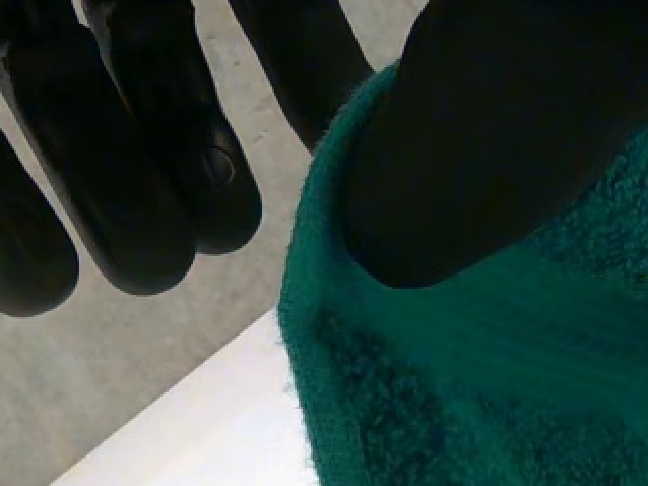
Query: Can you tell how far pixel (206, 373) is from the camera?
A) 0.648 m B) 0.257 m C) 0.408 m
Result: A) 0.648 m
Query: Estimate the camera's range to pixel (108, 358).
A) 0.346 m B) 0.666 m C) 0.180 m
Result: B) 0.666 m
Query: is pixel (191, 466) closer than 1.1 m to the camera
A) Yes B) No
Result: A) Yes
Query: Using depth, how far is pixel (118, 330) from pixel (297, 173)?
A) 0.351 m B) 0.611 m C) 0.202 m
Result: C) 0.202 m
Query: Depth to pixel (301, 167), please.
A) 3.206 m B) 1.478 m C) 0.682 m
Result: C) 0.682 m
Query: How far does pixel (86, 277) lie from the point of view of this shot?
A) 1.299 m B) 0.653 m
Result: B) 0.653 m
